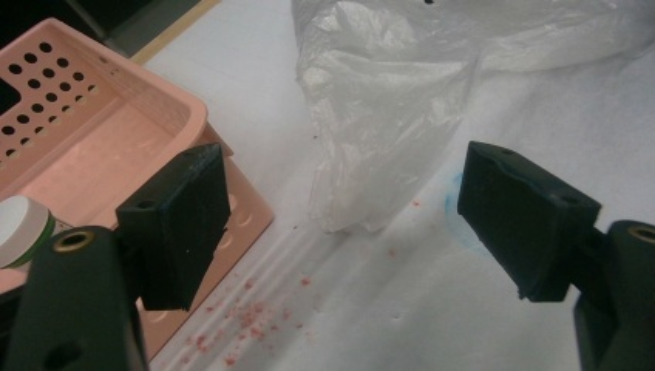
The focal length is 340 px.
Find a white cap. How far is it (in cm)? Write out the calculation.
Pixel: (23, 212)
Opposite edges: (24, 197), (24, 252)
Span in the image = 252 − 197 = 55 px
True span ≈ 3.2 cm
Distance = focal length × true span / span in the image = 340 × 3.2 / 55 = 19.8 cm
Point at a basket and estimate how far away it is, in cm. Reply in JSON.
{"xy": [101, 121], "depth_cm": 32.6}
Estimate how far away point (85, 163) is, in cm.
29.4
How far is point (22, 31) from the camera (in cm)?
126.0
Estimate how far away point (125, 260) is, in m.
0.069
